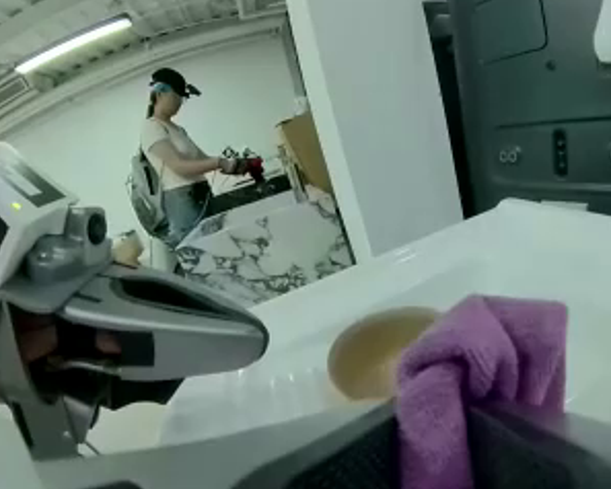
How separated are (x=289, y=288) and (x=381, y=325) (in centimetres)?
72.4

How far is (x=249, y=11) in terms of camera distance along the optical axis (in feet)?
9.548

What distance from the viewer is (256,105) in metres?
3.315

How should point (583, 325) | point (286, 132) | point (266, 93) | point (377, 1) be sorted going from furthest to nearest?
point (266, 93)
point (286, 132)
point (377, 1)
point (583, 325)

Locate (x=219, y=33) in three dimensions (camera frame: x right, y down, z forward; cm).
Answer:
(-104.4, -213.0, 306.7)

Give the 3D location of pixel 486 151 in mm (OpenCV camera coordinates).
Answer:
(353, -197, 538)

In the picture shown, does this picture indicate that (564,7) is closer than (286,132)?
Yes

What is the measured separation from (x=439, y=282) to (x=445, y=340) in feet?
0.797

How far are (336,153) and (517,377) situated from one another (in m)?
0.584

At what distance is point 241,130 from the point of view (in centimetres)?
336.0

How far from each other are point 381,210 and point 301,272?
0.411 meters

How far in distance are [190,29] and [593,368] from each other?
3983 millimetres

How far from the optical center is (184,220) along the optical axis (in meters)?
1.647

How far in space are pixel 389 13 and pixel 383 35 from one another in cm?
4.9

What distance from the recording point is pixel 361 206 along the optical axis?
0.597 m

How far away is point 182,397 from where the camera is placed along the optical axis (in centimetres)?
27.6

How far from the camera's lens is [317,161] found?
1.474m

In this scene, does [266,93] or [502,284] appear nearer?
[502,284]

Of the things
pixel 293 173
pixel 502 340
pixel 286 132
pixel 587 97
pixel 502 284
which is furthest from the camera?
pixel 286 132

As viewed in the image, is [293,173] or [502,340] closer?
[502,340]

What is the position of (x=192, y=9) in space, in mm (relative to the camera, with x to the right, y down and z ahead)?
(-1268, -2194, 2752)

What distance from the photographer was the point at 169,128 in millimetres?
1668

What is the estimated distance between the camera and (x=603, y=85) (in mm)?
275
